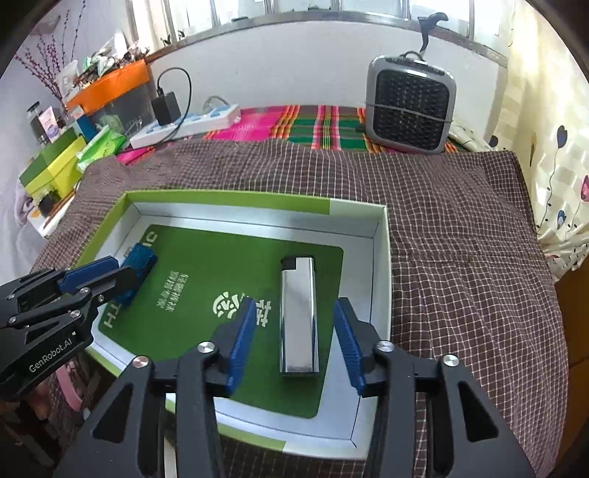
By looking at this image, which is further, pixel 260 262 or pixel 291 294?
pixel 260 262

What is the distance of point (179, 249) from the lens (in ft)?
0.57

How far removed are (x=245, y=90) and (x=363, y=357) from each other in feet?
1.85

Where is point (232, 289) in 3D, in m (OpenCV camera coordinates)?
(-0.042, 0.030, 0.150)

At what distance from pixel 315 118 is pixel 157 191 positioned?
0.30 m

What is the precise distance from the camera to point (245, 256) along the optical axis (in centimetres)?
16.5

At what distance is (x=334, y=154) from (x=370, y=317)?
175mm

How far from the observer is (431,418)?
0.05 meters

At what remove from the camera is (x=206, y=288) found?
152mm

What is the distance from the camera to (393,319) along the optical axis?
131mm

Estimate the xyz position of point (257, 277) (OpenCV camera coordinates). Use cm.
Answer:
(-2.4, 2.2, 15.4)

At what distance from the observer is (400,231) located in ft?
0.57

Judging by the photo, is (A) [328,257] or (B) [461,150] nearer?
(A) [328,257]

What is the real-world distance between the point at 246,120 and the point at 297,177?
25.4 centimetres

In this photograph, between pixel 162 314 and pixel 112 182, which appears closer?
pixel 162 314

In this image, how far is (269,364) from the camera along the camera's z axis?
0.12 metres

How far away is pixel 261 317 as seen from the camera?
5.43 inches

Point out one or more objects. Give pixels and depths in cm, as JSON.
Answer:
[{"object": "silver lighter", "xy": [298, 312], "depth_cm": 12.7}, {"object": "box", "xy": [381, 264], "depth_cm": 12.8}, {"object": "grey heater", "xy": [409, 105], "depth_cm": 21.0}, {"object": "stick", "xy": [137, 261], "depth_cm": 15.3}, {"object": "brown checked cloth", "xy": [461, 238], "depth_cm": 16.2}]
